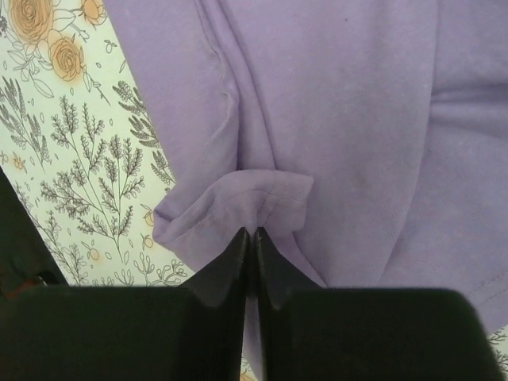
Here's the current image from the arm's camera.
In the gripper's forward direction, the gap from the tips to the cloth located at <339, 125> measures 34 millimetres.
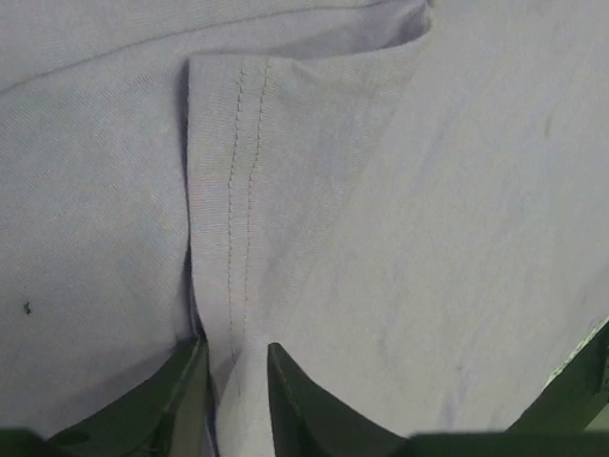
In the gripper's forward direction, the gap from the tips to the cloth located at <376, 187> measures 64 millimetres.
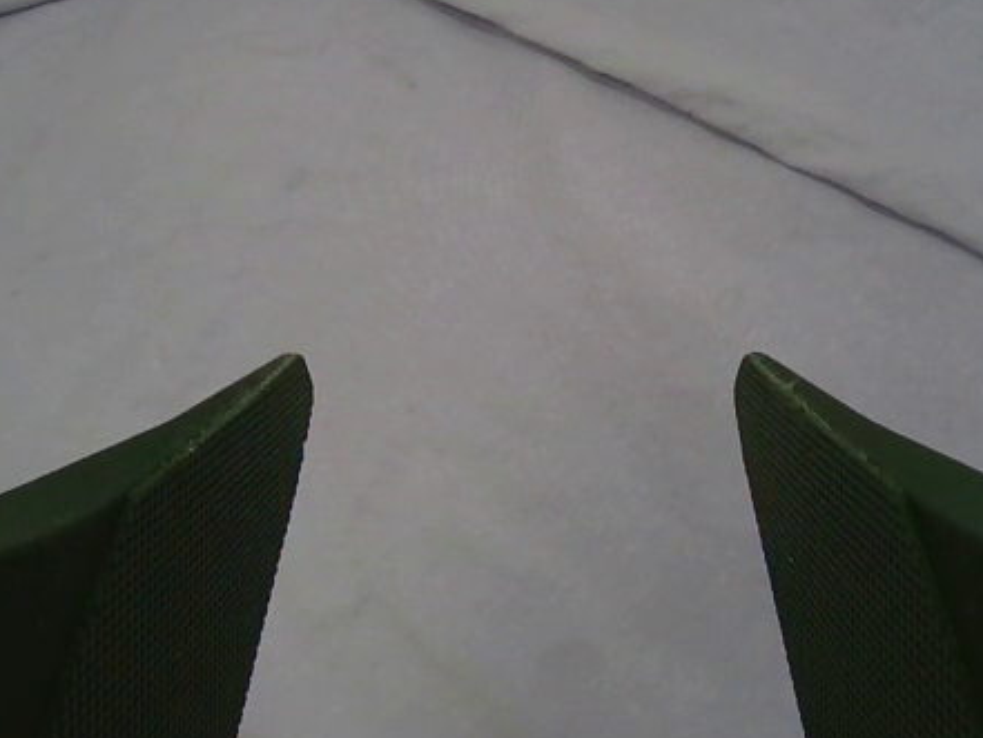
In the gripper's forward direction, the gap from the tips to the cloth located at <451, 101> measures 174 millimetres.
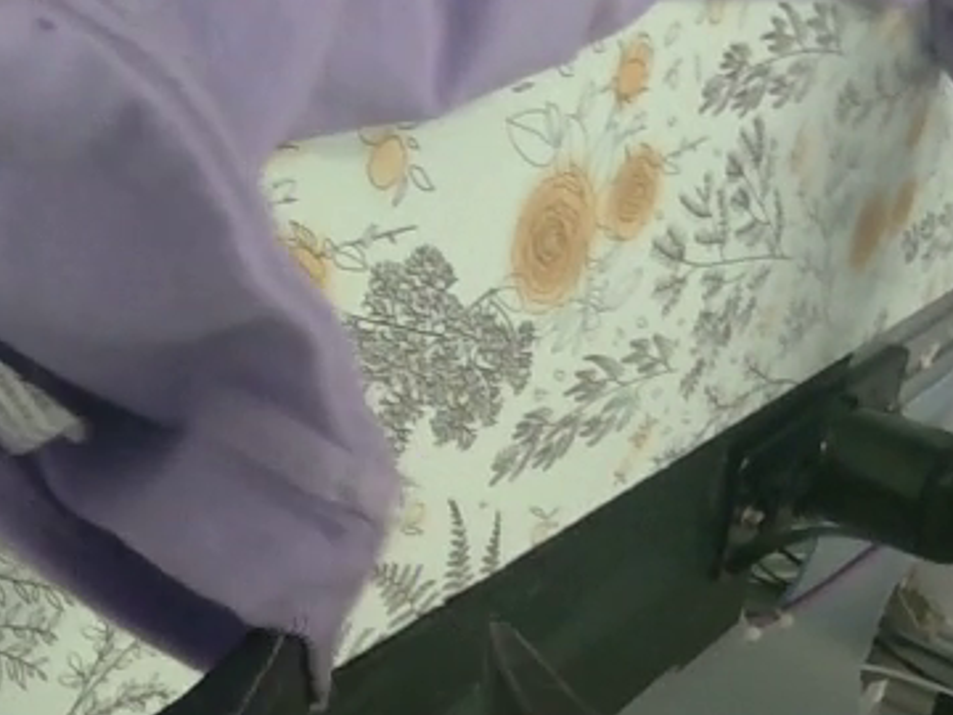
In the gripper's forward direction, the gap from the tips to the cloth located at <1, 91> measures 36 millimetres.
